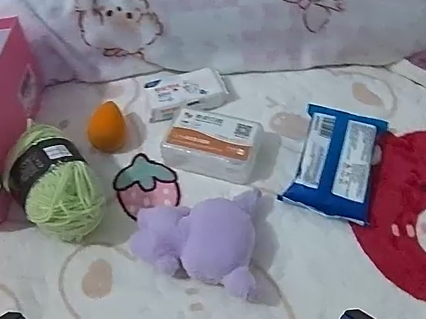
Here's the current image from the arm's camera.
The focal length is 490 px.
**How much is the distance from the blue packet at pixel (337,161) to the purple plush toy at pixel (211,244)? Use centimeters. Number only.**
14.7

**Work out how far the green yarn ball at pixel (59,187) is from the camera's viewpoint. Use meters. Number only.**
0.393

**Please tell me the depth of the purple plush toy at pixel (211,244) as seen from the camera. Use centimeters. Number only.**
38.6

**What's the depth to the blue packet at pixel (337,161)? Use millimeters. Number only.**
436

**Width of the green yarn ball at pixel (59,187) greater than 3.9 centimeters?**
Yes.

